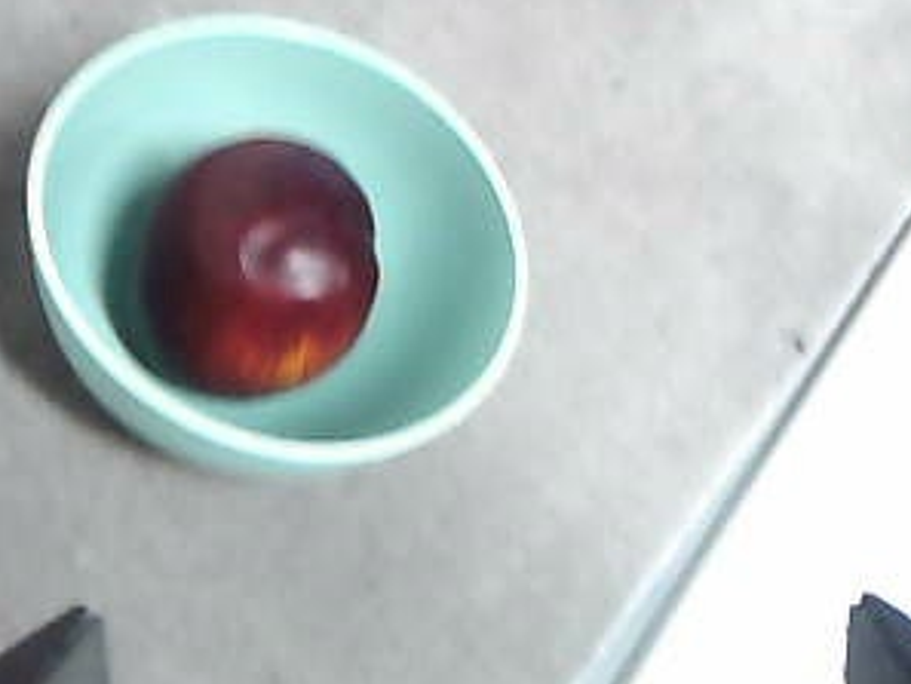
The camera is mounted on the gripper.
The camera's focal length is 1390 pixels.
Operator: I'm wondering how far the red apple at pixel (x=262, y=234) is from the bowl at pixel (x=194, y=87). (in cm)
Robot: roughly 6.1cm
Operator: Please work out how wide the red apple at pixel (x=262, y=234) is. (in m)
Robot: roughly 0.055m
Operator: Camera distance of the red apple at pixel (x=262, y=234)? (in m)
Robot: roughly 0.322m
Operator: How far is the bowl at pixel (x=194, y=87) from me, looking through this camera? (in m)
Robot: roughly 0.361m
